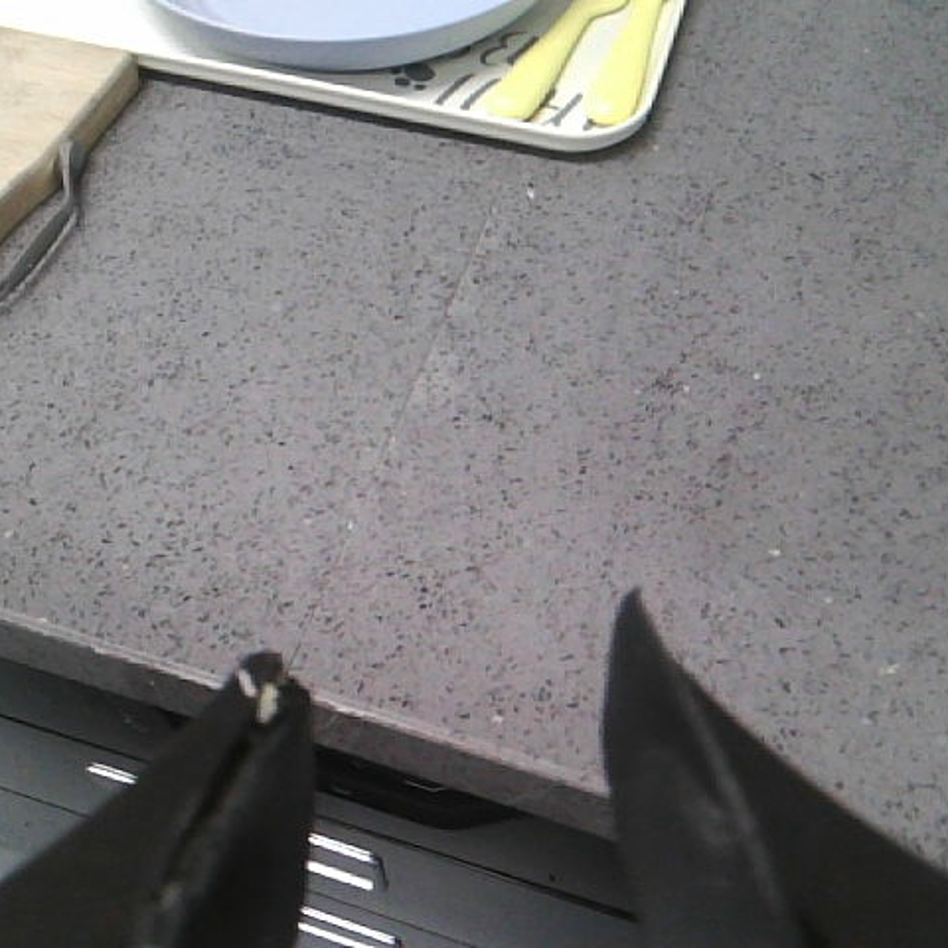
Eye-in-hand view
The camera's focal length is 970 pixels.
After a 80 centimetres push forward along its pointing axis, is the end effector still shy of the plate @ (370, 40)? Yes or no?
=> No
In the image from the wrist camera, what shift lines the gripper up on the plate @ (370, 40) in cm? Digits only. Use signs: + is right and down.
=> -3.2, -8.8
